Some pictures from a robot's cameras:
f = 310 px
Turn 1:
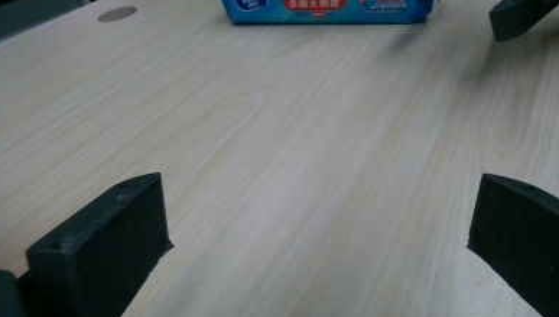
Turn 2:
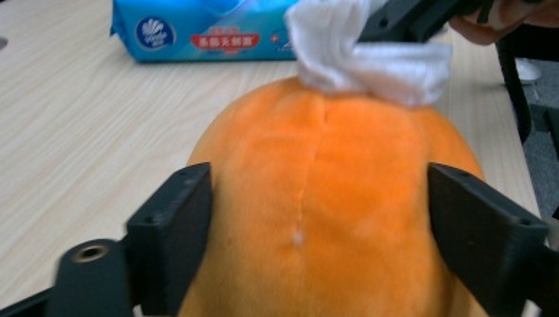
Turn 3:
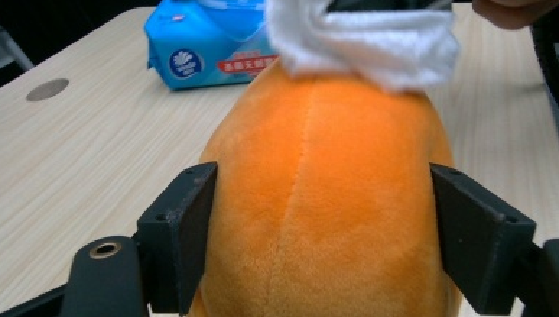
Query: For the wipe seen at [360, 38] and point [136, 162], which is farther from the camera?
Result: point [136, 162]
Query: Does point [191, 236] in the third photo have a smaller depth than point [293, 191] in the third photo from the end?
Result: yes
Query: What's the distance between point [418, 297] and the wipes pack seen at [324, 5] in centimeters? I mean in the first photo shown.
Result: approximately 26.2 centimetres
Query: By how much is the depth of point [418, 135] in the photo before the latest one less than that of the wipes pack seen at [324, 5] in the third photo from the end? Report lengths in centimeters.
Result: 20.4 centimetres
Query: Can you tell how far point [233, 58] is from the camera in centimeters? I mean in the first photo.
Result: approximately 28.9 centimetres
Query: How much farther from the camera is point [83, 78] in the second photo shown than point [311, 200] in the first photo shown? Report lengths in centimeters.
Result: 12.6 centimetres
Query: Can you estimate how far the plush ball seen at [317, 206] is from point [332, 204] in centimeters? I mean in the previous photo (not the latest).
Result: approximately 0.4 centimetres
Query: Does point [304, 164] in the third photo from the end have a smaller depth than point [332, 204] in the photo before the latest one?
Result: no
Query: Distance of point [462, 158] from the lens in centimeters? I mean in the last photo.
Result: approximately 21.0 centimetres
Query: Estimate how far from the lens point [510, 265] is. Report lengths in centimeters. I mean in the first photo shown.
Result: approximately 7.3 centimetres
